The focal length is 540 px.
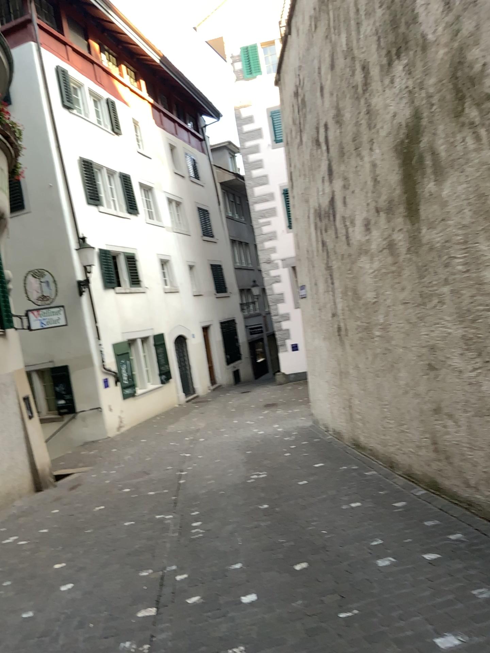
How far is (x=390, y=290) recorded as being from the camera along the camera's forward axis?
4855 mm

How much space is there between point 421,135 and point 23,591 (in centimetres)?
438

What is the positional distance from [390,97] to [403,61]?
0.38 meters

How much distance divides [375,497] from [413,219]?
2415 mm

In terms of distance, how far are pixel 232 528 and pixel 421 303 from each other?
249cm

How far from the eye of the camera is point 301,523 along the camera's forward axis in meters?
4.50

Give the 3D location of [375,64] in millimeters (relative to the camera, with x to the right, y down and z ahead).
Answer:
(1123, -2187, 4645)

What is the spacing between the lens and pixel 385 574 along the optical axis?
3.17 meters

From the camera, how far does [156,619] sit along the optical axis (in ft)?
10.6

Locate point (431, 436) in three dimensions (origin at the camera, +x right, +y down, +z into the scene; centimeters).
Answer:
(147, 92, 426)

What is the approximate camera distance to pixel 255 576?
3.56 meters

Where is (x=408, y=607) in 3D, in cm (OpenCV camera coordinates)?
(82, 144, 272)

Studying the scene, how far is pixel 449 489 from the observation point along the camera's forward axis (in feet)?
13.3

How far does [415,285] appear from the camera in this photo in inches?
167

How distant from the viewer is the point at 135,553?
4.55 meters

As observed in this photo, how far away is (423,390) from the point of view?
14.1 ft
